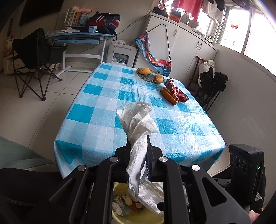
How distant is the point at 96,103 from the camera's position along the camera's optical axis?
26.3 cm

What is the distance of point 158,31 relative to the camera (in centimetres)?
101.6

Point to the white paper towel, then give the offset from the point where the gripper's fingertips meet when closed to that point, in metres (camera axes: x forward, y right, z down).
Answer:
[138,124], offset (-0.019, 0.001, -0.022)

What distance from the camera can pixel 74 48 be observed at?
3.792 ft

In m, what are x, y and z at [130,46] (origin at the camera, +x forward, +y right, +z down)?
(1.125, -0.083, -0.797)

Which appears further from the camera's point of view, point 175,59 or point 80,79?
point 175,59

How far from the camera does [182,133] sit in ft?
0.88

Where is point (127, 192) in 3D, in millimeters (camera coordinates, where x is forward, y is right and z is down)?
(411, -49, 390)

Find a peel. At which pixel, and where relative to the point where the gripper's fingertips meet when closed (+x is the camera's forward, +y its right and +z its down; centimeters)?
(168, 95), offset (24.8, 11.5, -9.4)

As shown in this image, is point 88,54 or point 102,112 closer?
point 102,112

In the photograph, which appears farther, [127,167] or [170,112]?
[170,112]

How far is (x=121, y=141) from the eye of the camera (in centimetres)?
19.9

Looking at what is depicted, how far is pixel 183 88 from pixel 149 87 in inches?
9.29

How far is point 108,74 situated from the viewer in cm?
42.0

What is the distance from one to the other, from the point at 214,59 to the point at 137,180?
1.96 m

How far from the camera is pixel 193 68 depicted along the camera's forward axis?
1.38 meters

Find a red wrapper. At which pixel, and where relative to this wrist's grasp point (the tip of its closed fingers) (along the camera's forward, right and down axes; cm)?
[176,89], offset (31.0, 17.1, -13.2)

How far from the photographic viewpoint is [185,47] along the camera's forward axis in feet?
3.79

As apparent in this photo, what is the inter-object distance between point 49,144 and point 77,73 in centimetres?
109.6

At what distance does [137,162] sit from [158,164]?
0.02 m
